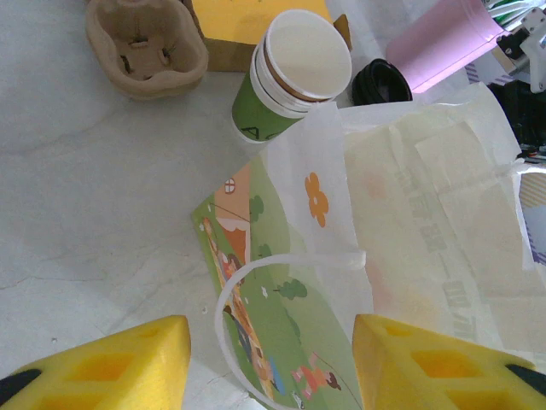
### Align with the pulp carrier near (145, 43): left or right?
left

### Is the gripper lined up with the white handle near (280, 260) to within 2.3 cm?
no

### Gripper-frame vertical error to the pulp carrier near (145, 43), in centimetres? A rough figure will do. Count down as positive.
-7

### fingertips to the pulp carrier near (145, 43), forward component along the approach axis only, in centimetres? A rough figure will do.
34

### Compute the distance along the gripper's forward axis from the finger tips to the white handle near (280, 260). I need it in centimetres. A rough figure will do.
9

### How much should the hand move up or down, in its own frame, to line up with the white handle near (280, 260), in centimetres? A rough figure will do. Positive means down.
4

